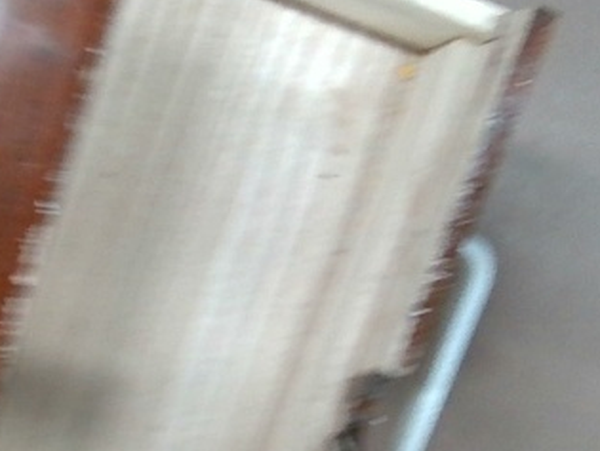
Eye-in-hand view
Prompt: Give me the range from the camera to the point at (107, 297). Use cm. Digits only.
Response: 34.0

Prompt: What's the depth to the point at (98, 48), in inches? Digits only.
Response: 9.2

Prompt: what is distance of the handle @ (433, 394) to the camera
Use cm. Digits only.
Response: 32.6

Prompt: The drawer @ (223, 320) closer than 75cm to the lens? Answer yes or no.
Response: Yes

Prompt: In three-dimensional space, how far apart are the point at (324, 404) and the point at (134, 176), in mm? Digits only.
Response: 134

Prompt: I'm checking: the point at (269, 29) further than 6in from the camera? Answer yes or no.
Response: Yes

